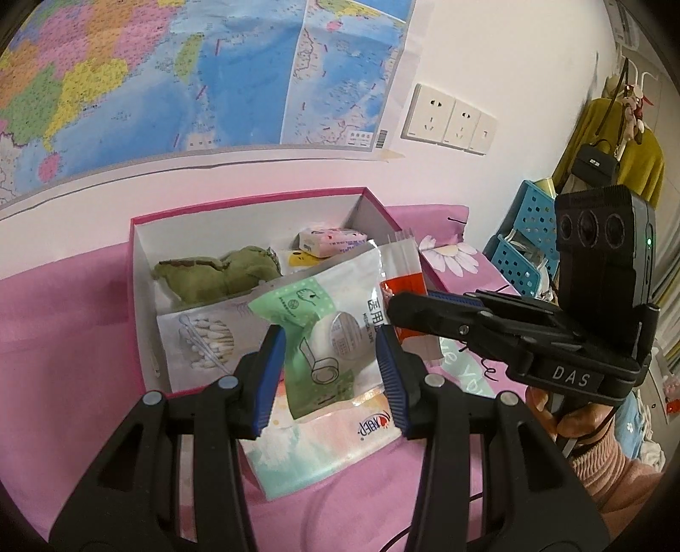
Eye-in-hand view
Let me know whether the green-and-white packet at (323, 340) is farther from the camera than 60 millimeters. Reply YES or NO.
YES.

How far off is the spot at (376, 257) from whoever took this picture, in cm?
13.1 centimeters.

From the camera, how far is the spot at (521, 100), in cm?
36.5 centimeters.

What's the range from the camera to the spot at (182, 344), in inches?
7.4 inches.

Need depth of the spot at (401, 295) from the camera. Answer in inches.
4.8 inches.

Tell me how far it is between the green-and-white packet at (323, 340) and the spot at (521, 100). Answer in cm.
62.7 centimeters.

